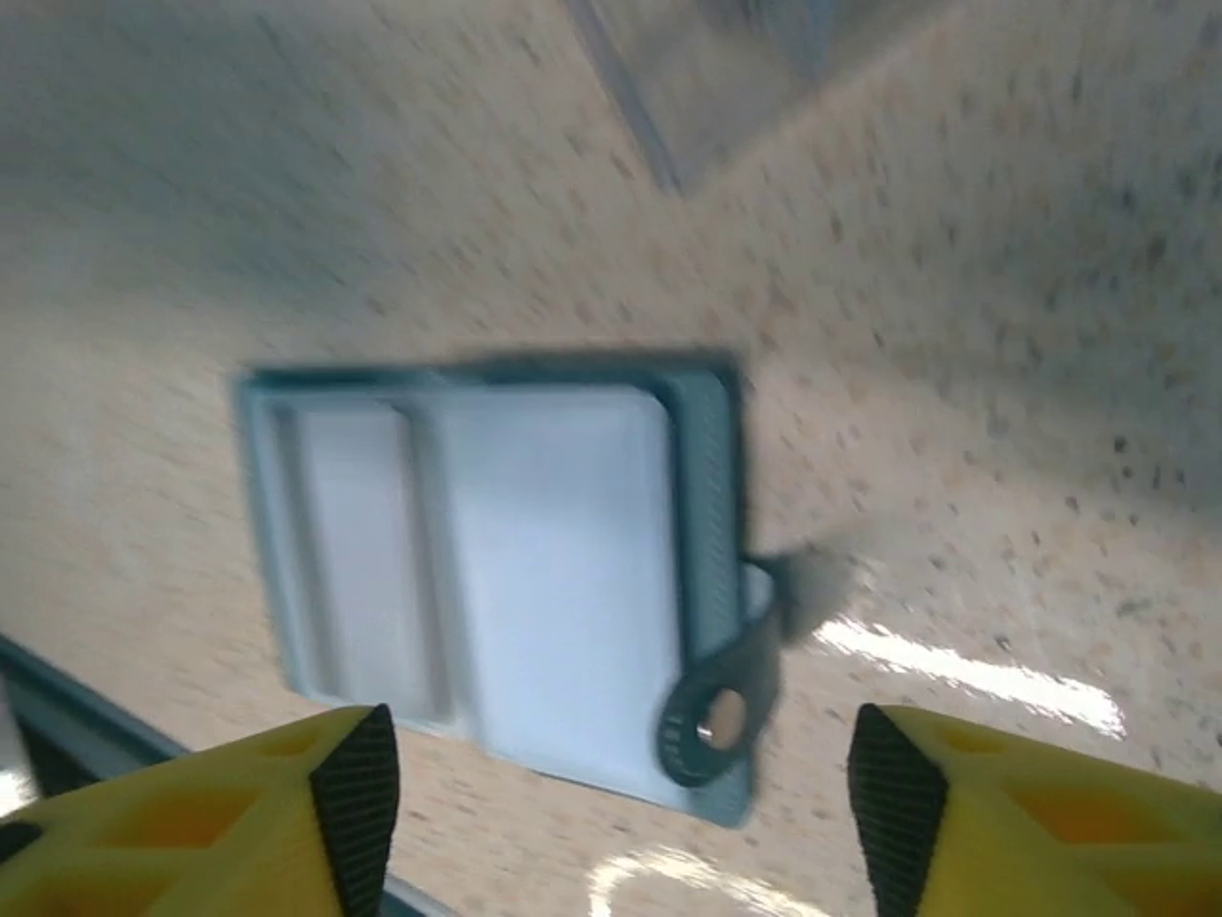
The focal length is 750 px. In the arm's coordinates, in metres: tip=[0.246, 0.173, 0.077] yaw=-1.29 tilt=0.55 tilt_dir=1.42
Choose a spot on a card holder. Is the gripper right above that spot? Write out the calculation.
Card holder: at (503, 558)
Going straight down, the gripper lands at: (786, 570)
Offset right in the image: about -0.065 m
Offset up in the image: about -0.006 m
Image right, in the arm's axes = (cos(yaw), sin(yaw)) = (cos(-1.29), sin(-1.29)) = (0.277, -0.961)
Image up, in the arm's axes = (-sin(yaw), cos(yaw)) = (0.961, 0.277)
Move = offset right * image right + offset up * image up = -0.065 * (0.277, -0.961) + (-0.006) * (0.961, 0.277) = (-0.024, 0.061) m
Goal = tip + move = (0.246, 0.173) + (-0.024, 0.061) = (0.222, 0.234) m
Length of the move = sqrt((-0.024)^2 + 0.061^2) = 0.066 m
Lined up (within 0.02 m)? 0.066 >= 0.02, so no
